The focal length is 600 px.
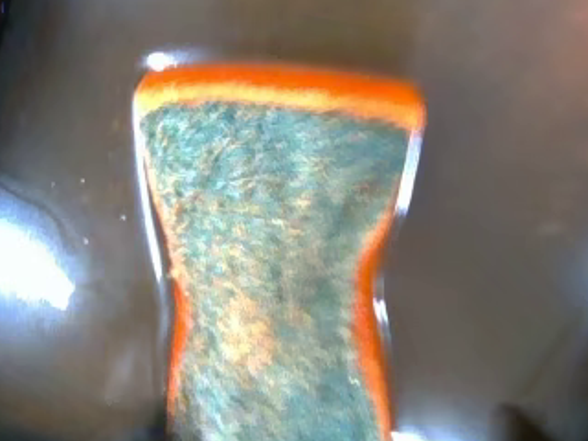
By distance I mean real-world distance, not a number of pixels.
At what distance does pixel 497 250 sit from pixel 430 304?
2.1cm

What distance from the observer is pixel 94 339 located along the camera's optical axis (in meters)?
0.15

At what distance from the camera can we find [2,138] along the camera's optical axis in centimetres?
13.5

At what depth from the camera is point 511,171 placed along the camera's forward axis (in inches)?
5.32

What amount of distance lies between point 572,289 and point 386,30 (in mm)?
79

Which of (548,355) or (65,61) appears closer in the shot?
(65,61)

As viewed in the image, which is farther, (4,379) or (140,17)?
(4,379)

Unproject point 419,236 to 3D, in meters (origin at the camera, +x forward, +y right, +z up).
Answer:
(0.141, 0.030, -0.004)

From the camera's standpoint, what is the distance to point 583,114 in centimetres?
13.0

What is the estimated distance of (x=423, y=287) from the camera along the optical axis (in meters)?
0.15

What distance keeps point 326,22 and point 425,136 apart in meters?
0.03

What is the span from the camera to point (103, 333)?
0.15 m

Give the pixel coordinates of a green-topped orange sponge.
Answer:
[276,300]

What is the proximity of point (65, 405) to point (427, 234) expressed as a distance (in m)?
0.10

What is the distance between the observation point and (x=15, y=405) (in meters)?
0.16

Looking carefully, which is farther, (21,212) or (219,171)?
(21,212)

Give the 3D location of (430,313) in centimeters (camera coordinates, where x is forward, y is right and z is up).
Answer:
(14.8, 3.5, -2.3)

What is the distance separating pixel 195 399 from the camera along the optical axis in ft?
0.44
